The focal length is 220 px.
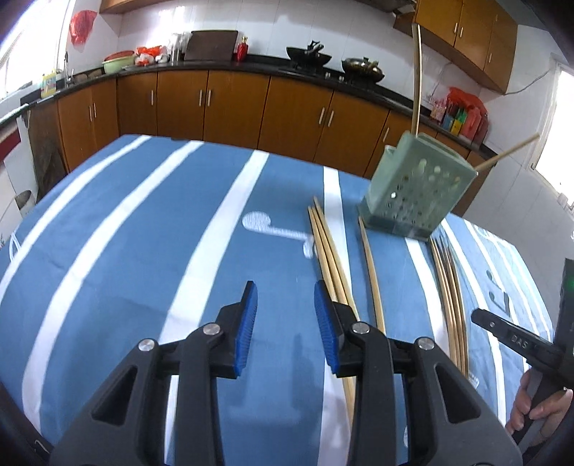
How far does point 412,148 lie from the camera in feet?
0.674

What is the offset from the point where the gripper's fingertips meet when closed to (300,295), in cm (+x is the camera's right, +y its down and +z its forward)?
(1.3, 2.2, 6.8)

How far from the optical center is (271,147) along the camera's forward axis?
1.371m

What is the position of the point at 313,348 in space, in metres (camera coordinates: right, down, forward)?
(0.022, 0.094, 0.162)

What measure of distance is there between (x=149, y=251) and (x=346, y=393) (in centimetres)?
22.2

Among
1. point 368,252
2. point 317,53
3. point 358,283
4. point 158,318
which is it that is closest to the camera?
point 158,318

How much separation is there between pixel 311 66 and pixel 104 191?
148.8 centimetres

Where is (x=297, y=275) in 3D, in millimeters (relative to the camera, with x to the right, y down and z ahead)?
(11, 41, 214)

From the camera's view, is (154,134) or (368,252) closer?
(368,252)

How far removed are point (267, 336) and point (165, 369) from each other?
4.34 inches

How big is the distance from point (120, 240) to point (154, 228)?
0.044 metres

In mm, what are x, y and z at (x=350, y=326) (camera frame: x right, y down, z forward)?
(25, 36, 78)

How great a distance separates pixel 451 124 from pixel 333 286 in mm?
2125

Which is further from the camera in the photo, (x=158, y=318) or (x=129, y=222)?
(x=129, y=222)

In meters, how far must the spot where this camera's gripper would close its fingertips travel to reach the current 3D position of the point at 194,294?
0.092

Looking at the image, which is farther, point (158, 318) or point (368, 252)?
point (368, 252)

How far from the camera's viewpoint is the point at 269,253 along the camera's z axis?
22.7 centimetres

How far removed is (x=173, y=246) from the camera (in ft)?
0.671

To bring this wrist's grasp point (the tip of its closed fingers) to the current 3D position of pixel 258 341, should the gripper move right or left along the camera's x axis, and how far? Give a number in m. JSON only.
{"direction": "left", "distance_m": 0.021}

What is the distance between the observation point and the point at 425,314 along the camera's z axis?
0.206 meters

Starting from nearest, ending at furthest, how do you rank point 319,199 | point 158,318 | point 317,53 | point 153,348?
point 153,348 → point 158,318 → point 319,199 → point 317,53

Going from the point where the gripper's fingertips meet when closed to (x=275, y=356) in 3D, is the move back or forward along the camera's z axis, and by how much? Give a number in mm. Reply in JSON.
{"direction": "forward", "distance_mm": 21}

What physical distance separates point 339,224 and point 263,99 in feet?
3.895

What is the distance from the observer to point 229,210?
0.261 meters

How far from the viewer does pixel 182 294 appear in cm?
17.1

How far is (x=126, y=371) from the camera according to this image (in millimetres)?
48

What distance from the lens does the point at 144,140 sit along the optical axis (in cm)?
36.0
